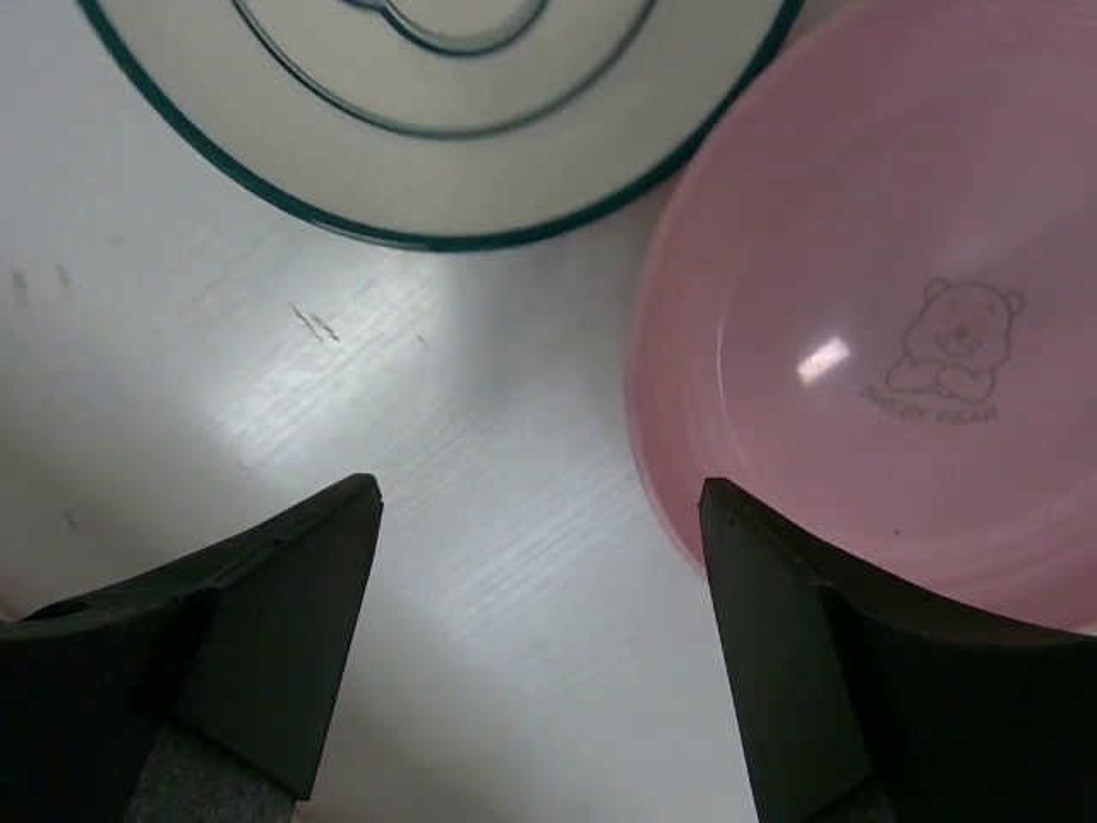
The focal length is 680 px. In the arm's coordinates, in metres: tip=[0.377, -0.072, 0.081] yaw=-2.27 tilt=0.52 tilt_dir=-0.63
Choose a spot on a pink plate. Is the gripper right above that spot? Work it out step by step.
Pink plate: pixel (866, 343)
Spot straight below the gripper: (554, 397)
Error right in the picture ≈ 0.094 m
Error up in the picture ≈ 0.017 m
Picture right, in the arm's axes = (cos(yaw), sin(yaw)) = (cos(-2.27), sin(-2.27)) = (-0.644, -0.765)
Picture up, in the arm's axes = (-sin(yaw), cos(yaw)) = (0.765, -0.644)
Move = error right × picture right + error up × picture up = 0.094 × (-0.644, -0.765) + 0.017 × (0.765, -0.644) = (-0.048, -0.083) m
Target = tip + move = (0.377, -0.072) + (-0.048, -0.083) = (0.329, -0.155) m
Length of the move = √((-0.048)² + (-0.083)²) = 0.096 m
Lined up (within 0.02 m)? 0.096 ≥ 0.02, so no
